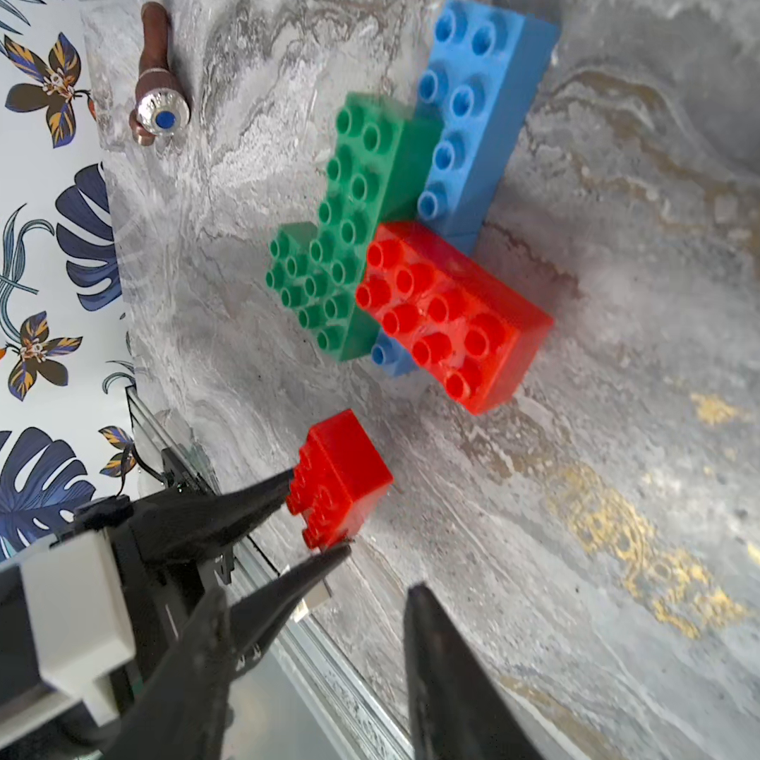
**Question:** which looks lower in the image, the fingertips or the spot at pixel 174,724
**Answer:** the spot at pixel 174,724

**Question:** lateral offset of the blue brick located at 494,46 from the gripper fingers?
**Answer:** 4.8 centimeters to the right

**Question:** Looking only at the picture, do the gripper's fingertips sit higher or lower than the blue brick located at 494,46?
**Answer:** lower

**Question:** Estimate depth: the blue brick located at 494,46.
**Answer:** 13.6 centimeters

